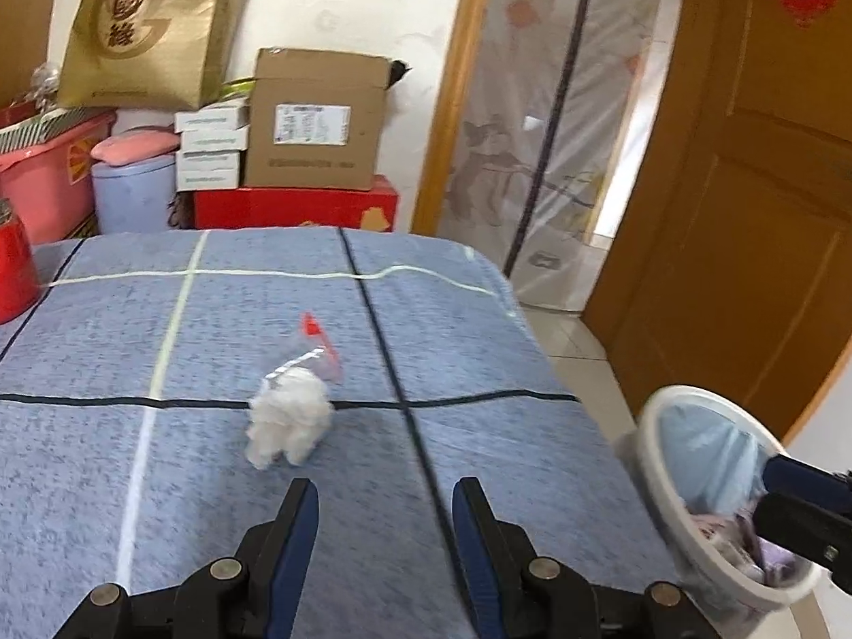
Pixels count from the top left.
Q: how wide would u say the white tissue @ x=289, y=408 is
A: Just about 4.0 centimeters.
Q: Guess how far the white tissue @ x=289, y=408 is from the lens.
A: 19.5 centimeters.
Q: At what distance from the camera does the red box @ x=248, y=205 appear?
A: I'd say 69.3 centimeters.
